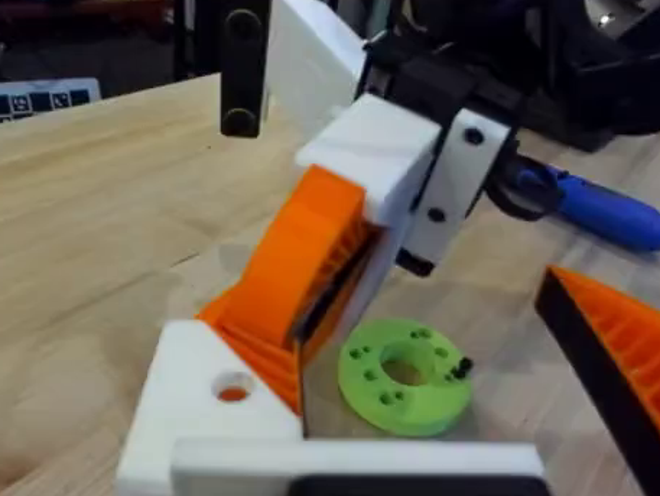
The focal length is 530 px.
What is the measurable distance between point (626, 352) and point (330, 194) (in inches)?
3.42

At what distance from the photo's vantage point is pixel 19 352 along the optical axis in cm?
33.4

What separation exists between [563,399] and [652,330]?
10.74 inches

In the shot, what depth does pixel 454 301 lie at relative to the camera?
0.448m

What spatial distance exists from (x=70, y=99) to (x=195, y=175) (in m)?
1.140

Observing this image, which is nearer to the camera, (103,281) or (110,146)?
(103,281)

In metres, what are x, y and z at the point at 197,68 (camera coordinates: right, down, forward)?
(-0.716, -0.963, 2.806)

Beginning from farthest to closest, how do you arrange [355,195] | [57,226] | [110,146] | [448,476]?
[110,146] > [57,226] > [355,195] > [448,476]

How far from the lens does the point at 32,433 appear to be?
11.49 inches

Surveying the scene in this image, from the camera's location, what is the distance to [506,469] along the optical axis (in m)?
0.091

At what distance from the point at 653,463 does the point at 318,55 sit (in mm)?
206

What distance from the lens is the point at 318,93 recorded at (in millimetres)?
261

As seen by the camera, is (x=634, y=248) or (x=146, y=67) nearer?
(x=634, y=248)

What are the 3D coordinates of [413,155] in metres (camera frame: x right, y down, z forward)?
(0.027, -0.030, 0.176)

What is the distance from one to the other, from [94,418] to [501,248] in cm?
39.1

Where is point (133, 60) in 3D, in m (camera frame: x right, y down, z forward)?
(-1.216, -1.162, 3.207)

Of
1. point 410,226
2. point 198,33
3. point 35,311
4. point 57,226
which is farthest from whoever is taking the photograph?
point 198,33

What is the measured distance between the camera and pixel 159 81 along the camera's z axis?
2.999 m

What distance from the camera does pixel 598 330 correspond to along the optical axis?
0.478 feet

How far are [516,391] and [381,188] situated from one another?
0.276 m

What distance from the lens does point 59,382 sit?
32.1 centimetres

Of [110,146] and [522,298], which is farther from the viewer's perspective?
[110,146]

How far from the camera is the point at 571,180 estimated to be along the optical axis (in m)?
0.575
